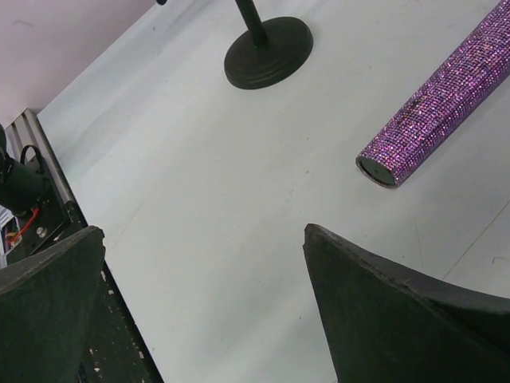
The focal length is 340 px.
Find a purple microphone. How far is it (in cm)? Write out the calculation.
Position in the image: (503, 40)
Edges: (436, 71), (474, 109)
Apparent size = √((474 - 436)² + (109 - 71)²) = 54 px
Real size ≈ 3.9 cm
Distance = focal length · real size / apparent size = 340 · 3.9 / 54 = 24.6 cm
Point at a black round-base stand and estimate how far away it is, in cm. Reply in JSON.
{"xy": [270, 51], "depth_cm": 39.7}
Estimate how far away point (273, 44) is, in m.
0.400
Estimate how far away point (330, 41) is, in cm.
38.1
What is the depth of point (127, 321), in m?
0.319
